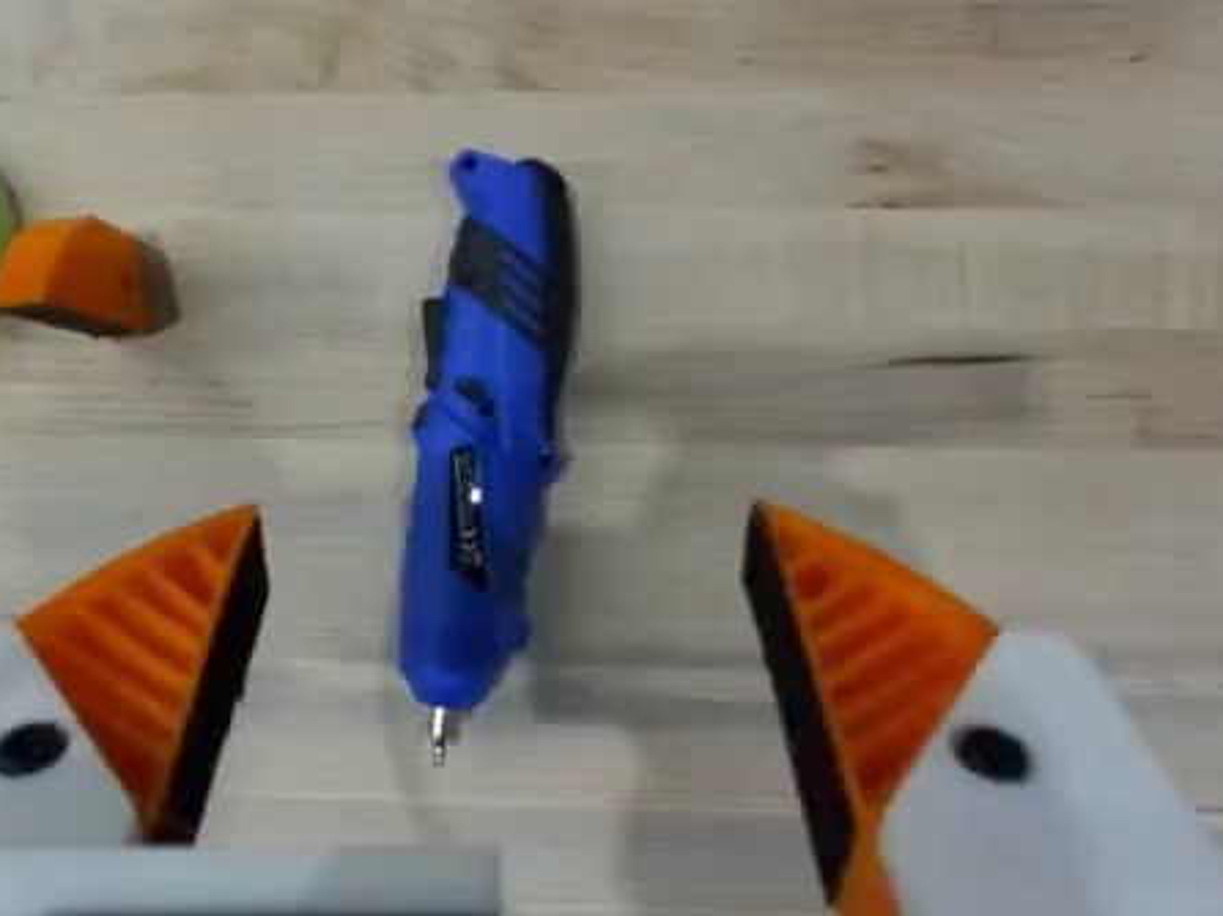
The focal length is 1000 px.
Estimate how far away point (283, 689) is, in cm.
40.3
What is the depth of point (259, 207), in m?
0.398
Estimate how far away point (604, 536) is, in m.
0.394
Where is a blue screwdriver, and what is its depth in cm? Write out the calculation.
Pixel: (500, 319)
Edge pixels: (455, 738), (515, 162)
Apparent size = √((515 − 455)² + (738 − 162)²) = 579 px
True size ≈ 22.0 cm
Distance = focal length × true size / apparent size = 1000 × 22.0 / 579 = 38.0 cm
